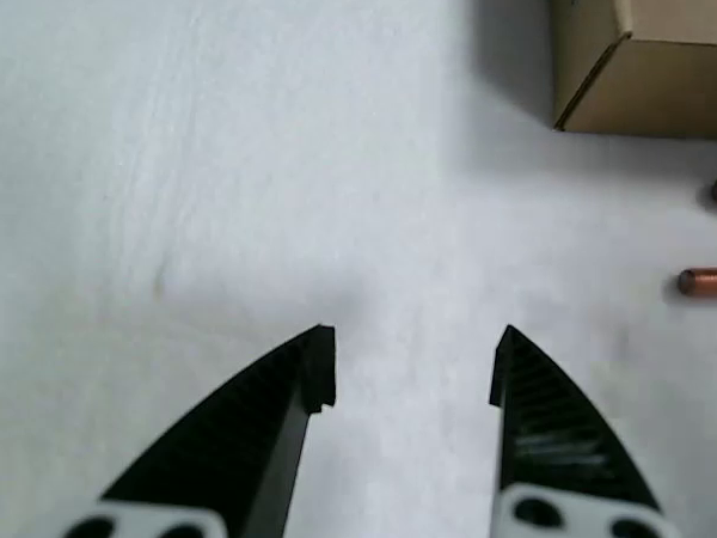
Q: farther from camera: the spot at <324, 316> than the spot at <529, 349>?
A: Yes.
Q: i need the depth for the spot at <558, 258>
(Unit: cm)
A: Around 18.2 centimeters.
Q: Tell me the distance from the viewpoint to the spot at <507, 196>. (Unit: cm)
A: Around 18.8 centimeters.
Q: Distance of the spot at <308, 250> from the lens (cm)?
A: Around 18.3 centimeters.
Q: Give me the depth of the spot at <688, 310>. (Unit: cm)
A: Around 17.6 centimeters.
